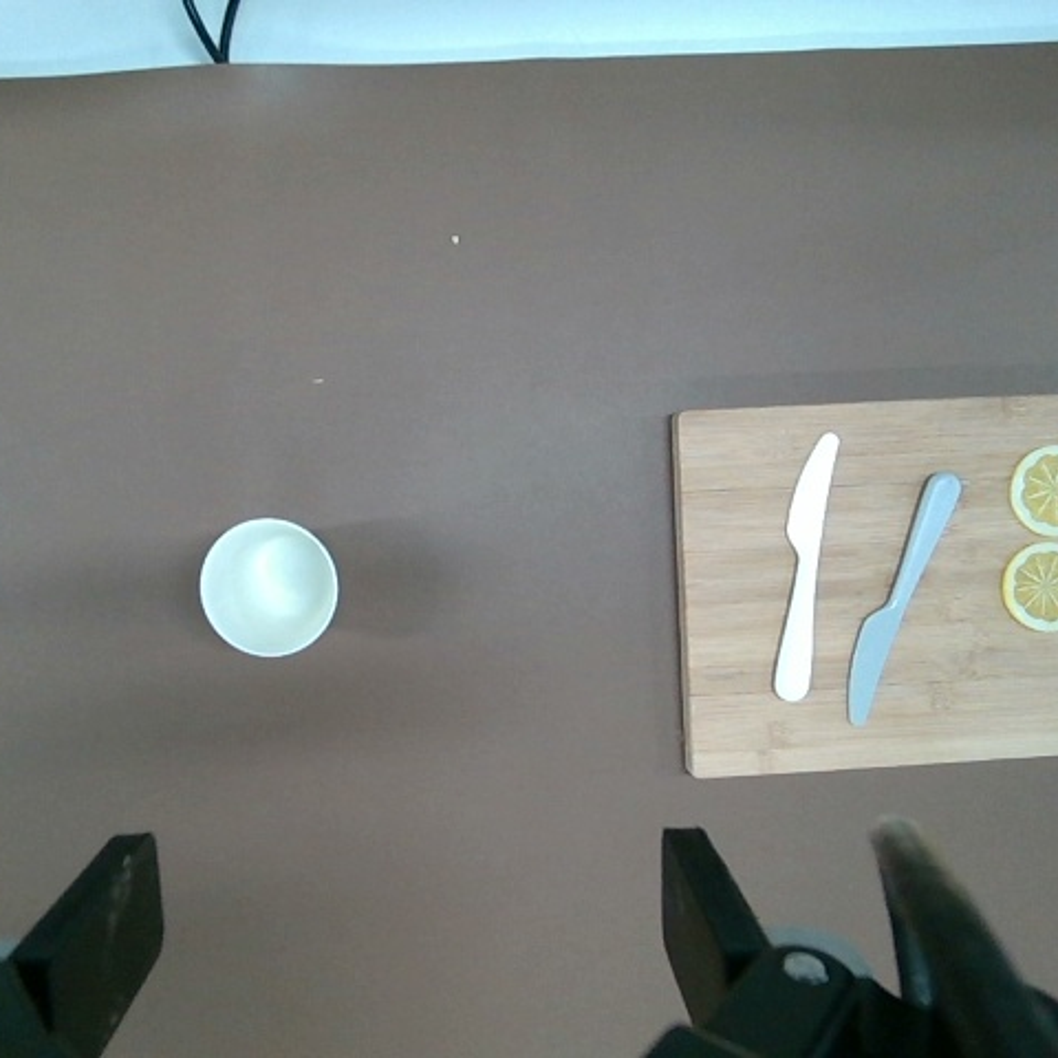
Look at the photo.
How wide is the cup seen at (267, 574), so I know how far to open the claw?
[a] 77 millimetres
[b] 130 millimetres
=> a
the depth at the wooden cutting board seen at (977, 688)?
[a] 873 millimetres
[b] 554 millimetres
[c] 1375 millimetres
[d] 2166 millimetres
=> b
